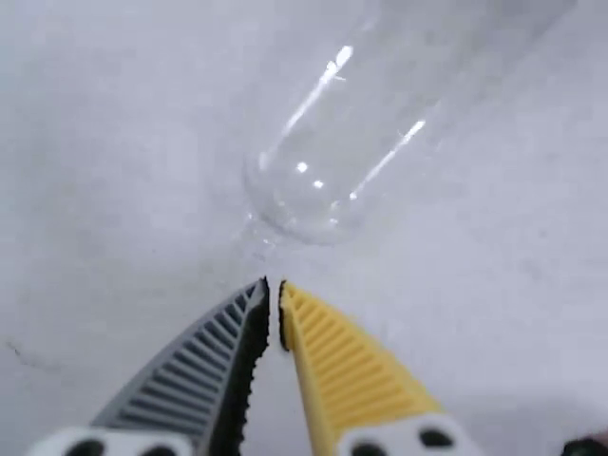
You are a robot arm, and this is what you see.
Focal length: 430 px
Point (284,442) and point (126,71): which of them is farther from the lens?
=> point (284,442)
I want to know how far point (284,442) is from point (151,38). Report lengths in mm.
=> 160
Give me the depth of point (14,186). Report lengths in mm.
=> 156
